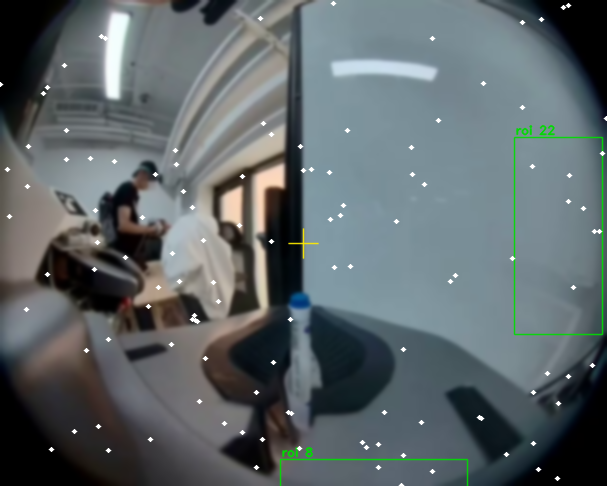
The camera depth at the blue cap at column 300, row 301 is ten centimetres.
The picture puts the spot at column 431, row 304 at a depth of eleven centimetres.
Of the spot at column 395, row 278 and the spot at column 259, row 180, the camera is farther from the spot at column 259, row 180.
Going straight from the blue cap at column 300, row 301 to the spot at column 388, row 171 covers thirteen centimetres.
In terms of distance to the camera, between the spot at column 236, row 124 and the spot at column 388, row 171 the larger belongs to the spot at column 236, row 124.
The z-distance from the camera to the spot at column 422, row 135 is eight centimetres.
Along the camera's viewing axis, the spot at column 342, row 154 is twelve centimetres out.
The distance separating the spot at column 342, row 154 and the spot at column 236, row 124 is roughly one hundred forty-five centimetres.
